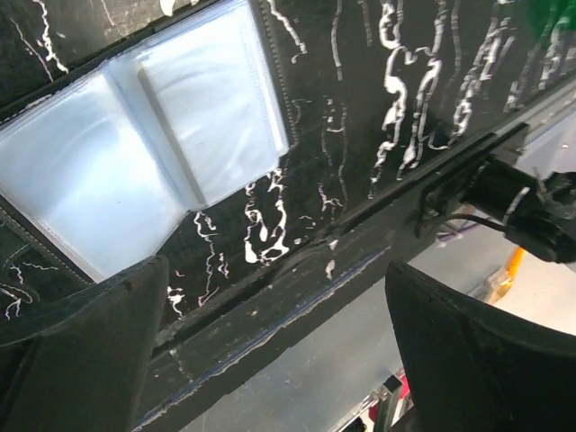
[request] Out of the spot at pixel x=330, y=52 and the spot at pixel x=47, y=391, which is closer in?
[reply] Looking at the spot at pixel x=330, y=52 and the spot at pixel x=47, y=391, the camera sits closer to the spot at pixel x=47, y=391.
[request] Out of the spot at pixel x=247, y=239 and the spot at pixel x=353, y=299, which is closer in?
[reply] Looking at the spot at pixel x=247, y=239 and the spot at pixel x=353, y=299, the camera sits closer to the spot at pixel x=247, y=239.
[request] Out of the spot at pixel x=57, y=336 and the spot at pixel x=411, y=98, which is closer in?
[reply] Looking at the spot at pixel x=57, y=336 and the spot at pixel x=411, y=98, the camera sits closer to the spot at pixel x=57, y=336.
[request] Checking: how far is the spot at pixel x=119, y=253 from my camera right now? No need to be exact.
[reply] The estimated depth of the spot at pixel x=119, y=253 from the camera is 20 cm.
